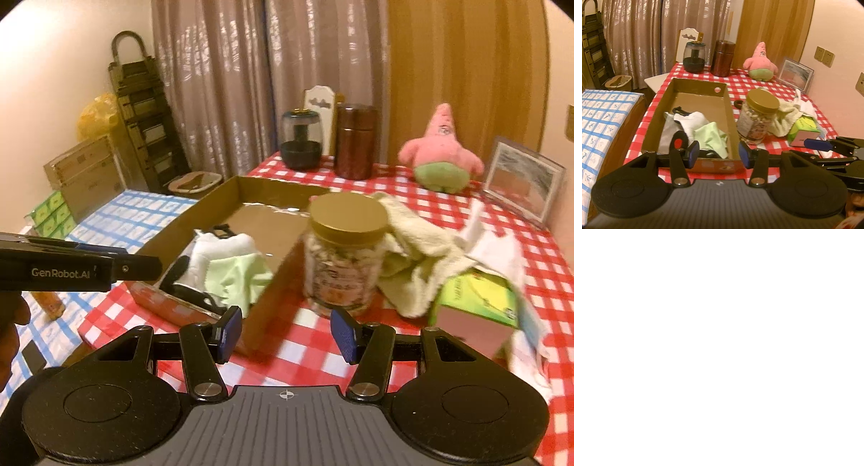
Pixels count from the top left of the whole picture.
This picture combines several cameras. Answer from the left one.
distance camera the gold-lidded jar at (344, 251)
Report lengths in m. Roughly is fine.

About 0.28 meters.

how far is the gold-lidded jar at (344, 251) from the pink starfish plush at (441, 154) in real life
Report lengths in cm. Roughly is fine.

About 46 centimeters.

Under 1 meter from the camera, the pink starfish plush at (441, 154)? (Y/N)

Y.

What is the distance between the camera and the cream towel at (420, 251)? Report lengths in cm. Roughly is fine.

About 32 centimeters.

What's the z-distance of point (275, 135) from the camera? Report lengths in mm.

About 1750 millimeters.

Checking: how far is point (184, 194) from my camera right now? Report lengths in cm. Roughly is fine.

About 189 centimeters.

